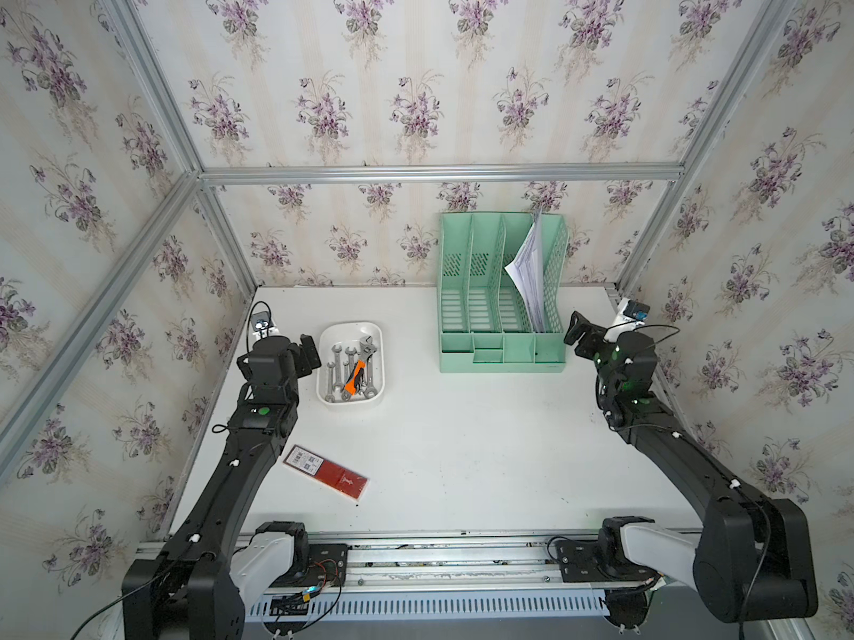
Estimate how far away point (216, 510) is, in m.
0.446
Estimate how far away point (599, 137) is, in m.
0.933
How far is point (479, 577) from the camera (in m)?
0.740
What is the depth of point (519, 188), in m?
1.038
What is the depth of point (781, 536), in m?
0.432
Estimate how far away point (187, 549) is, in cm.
40.8
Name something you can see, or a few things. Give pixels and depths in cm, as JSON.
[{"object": "red rectangular packaged box", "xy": [350, 483], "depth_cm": 83.2}, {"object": "white paper sheets", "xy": [525, 266], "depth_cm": 90.9}, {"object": "aluminium frame horizontal bar", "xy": [270, 170], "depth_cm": 97.4}]
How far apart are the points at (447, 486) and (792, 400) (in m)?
0.683
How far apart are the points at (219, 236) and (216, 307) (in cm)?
19.8
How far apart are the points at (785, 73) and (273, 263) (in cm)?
126.7
